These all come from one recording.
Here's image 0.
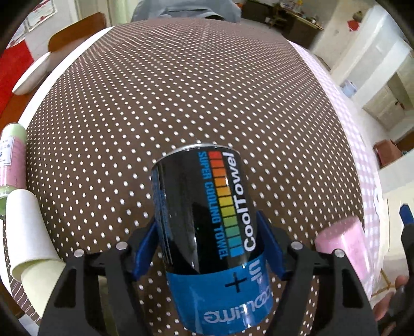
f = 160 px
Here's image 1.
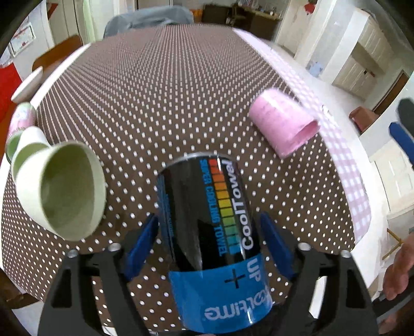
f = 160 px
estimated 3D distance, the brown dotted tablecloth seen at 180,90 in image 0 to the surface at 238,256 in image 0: 7 inches
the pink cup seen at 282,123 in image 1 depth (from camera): 6 inches
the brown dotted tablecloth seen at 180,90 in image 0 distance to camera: 7 inches
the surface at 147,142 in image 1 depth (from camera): 6 inches
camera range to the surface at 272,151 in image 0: 6 inches
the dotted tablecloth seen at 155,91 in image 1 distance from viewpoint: 8 inches
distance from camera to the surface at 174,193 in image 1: 3 inches
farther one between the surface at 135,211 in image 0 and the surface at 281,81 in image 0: The surface at 281,81 in image 0
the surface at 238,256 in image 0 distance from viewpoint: 3 inches
